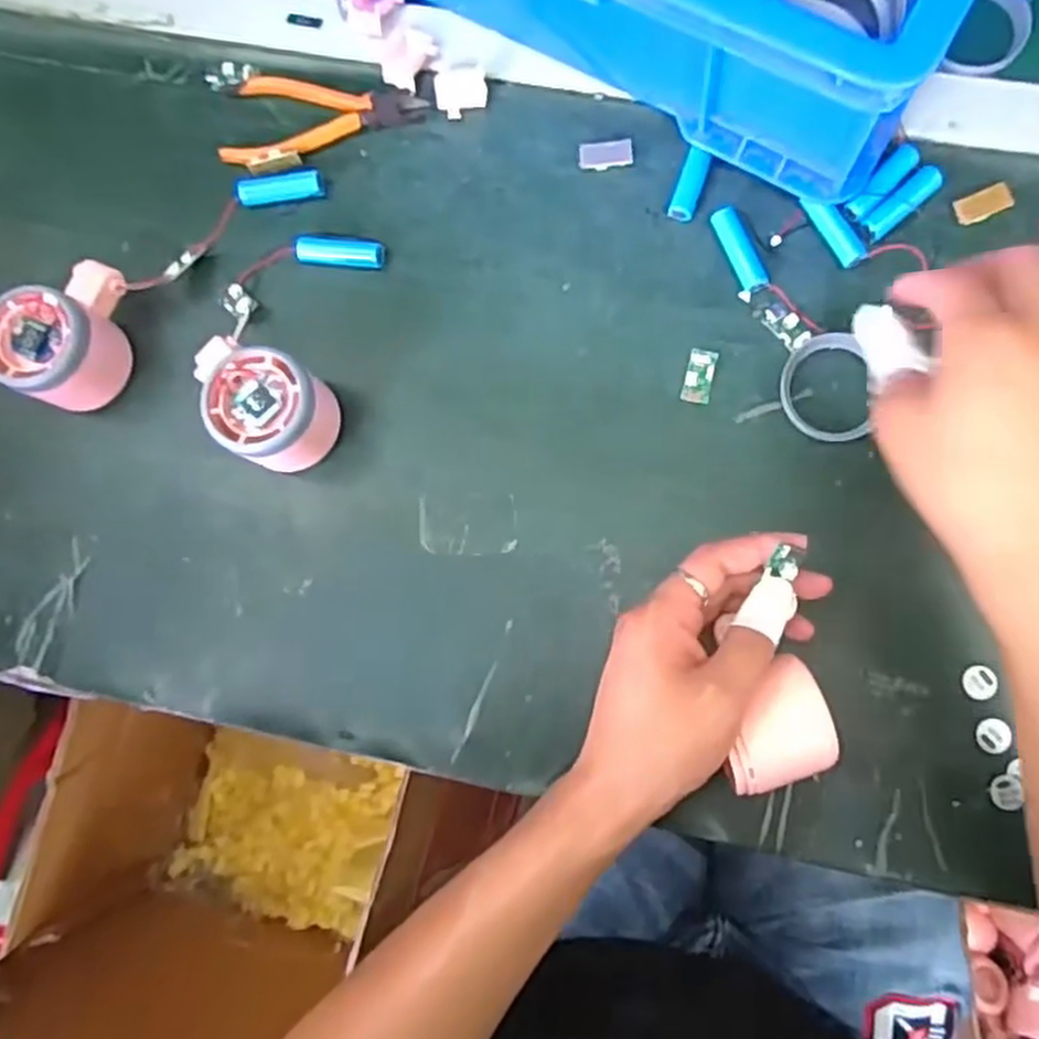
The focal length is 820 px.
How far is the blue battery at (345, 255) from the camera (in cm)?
47.9
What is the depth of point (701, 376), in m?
0.459
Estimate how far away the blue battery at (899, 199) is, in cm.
45.1
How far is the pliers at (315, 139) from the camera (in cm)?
49.2
